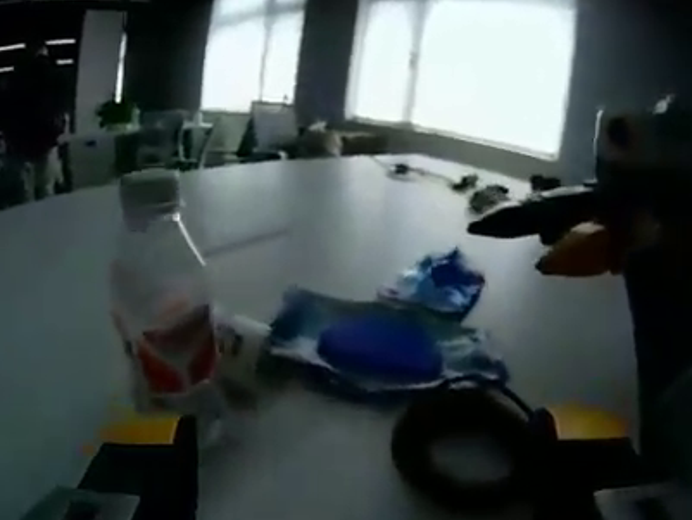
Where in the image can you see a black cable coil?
(456, 448)

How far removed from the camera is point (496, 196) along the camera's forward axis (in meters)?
0.968

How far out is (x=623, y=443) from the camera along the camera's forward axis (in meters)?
0.062

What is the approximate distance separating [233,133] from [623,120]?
4.065 metres

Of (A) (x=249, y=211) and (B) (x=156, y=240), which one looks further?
(A) (x=249, y=211)

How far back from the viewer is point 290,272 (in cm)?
47.9

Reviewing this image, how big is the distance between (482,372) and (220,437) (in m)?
0.217

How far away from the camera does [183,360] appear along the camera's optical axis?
0.572ft

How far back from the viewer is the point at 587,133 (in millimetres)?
1814

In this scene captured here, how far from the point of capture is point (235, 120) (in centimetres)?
377.4

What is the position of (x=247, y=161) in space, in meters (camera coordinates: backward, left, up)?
(-2.374, 0.672, 0.669)

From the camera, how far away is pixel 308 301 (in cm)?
37.3

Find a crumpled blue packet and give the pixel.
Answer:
[439,284]

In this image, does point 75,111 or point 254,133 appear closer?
point 254,133

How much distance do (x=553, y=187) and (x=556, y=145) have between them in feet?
2.733

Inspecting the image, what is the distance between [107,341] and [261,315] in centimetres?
16.5

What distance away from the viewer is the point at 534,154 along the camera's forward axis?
2.079 meters

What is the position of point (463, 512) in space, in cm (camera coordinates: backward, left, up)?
(-18.1, -7.3, -15.8)

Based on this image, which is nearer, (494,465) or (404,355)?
(494,465)

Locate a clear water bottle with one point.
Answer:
(163,304)

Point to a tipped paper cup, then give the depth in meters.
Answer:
(245, 349), 0.247 meters
